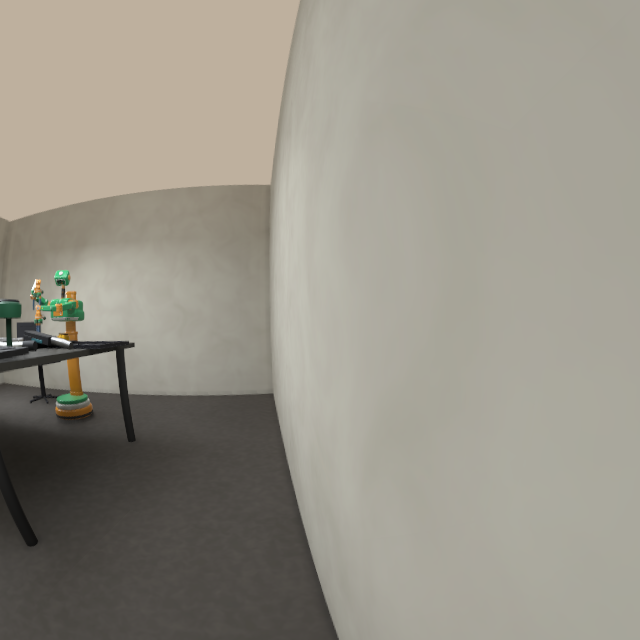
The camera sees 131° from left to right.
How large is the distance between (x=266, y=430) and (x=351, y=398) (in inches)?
78.65

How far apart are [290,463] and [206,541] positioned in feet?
2.147

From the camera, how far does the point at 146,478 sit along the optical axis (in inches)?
47.49

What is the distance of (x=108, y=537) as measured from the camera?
2.184 ft

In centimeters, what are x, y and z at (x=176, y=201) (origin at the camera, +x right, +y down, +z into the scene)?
(-188.0, -155.2, 312.4)

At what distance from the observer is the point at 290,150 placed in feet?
3.376

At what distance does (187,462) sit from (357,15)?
2036mm

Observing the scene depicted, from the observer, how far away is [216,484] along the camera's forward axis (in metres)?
1.269

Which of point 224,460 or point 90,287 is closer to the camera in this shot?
point 224,460

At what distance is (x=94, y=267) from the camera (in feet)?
9.413

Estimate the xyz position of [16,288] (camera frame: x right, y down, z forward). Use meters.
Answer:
(-4.733, -0.491, 2.503)

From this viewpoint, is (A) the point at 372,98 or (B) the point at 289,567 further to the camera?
(B) the point at 289,567

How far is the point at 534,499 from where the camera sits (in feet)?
0.271

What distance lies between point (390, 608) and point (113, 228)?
4256 mm

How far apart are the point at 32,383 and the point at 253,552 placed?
175.91 inches

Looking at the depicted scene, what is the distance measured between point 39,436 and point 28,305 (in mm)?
2725

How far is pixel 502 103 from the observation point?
0.294 ft

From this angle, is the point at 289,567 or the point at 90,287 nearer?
the point at 289,567

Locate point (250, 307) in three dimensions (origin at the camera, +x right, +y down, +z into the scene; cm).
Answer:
(-84.0, -15.1, 332.3)

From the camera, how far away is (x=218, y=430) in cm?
207.7

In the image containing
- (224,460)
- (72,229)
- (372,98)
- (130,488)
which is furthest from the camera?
(72,229)

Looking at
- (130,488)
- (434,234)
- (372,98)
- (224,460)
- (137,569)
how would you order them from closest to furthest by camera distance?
1. (434,234)
2. (372,98)
3. (137,569)
4. (130,488)
5. (224,460)

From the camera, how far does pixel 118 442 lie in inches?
62.53
